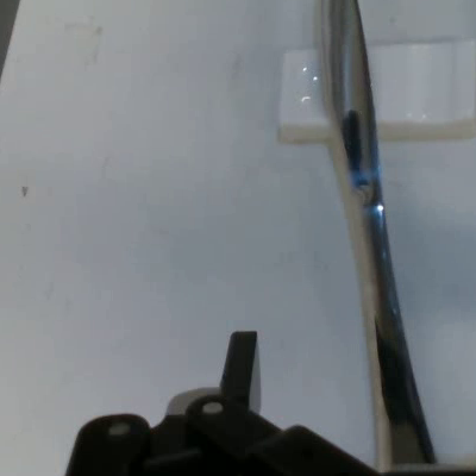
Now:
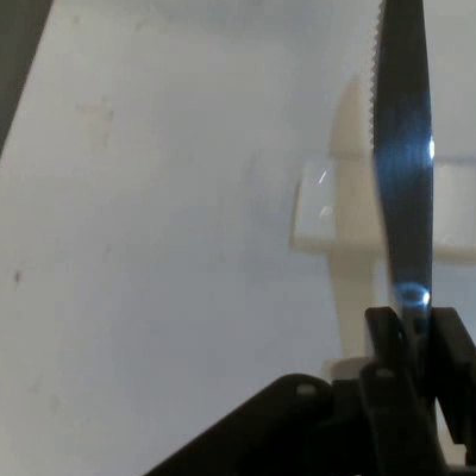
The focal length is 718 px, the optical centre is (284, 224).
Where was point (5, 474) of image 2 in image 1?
[28, 372]
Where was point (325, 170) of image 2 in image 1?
[303, 62]
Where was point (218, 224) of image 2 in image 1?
[207, 126]
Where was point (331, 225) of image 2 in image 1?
[313, 114]
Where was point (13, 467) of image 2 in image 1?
[35, 365]
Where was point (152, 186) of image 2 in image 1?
[142, 96]
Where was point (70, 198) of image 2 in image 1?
[67, 115]
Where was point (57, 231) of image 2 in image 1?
[57, 147]
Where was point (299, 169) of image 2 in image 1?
[281, 65]
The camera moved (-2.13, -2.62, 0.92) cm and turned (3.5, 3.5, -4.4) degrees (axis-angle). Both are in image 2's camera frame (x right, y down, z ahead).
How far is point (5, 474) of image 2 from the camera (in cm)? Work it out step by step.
In image 1: (28, 372)
Lens distortion: small
Without the rotation = (28, 372) rotated by (-3.5, -3.5, 4.4) degrees = (-39, 400)
Disparity in y = 400 - 474 = -74 px
Pixels from centre = 400 - 224 = 176 px
Depth = (focal length * move down - pixels from centre * move ahead) / disparity = (718 * (-2.62) - 176 * 0.92) / (-74) = (-1881.16 - 161.92) / (-74) = -2043.08 / (-74) = 27.6 cm
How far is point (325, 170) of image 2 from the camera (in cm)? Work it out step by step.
In image 1: (303, 62)
Lens distortion: small
Without the rotation = (303, 62) rotated by (-3.5, -3.5, 4.4) degrees = (270, 108)
Disparity in y = 108 - 170 = -62 px
Pixels from centre = 108 - 224 = -116 px
Depth = (focal length * move down - pixels from centre * move ahead) / disparity = (718 * (-2.62) - (-116) * 0.92) / (-62) = (-1881.16 - (-106.72)) / (-62) = -1774.44 / (-62) = 28.6 cm
